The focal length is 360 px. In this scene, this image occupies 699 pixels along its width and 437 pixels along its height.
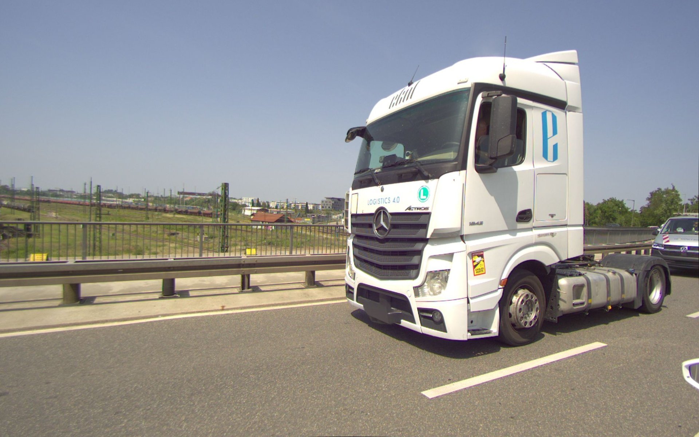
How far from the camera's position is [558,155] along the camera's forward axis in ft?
15.7

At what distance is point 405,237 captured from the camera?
527 cm

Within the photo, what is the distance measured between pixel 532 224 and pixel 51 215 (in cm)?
901

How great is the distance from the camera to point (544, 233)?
463 centimetres

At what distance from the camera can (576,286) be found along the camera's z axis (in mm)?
5151

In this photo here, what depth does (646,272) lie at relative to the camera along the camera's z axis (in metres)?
6.23

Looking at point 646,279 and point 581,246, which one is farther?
point 646,279

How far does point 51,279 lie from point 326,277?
489cm

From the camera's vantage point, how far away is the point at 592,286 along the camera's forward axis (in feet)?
18.0

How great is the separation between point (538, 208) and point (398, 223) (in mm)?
1893

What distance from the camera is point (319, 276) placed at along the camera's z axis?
7.85 meters

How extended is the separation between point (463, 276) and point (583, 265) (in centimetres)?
230

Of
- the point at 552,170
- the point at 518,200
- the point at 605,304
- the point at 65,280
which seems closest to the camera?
the point at 518,200

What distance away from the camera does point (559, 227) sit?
480 centimetres

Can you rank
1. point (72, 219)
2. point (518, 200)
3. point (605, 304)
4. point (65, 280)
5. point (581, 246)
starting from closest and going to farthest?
point (518, 200) → point (581, 246) → point (65, 280) → point (605, 304) → point (72, 219)

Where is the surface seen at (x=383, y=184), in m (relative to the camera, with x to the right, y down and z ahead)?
(0.53, -0.60, 6.07)

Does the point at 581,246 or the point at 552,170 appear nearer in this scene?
the point at 552,170

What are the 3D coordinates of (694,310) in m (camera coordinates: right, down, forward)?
(5.78, 1.45, 6.06)

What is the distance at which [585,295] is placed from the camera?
5205 millimetres

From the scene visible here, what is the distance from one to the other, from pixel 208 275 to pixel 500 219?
18.6ft

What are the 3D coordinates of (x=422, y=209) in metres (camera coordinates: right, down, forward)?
(0.99, -0.15, 5.00)

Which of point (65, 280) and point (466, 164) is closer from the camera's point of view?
point (466, 164)

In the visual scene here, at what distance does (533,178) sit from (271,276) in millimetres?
5270
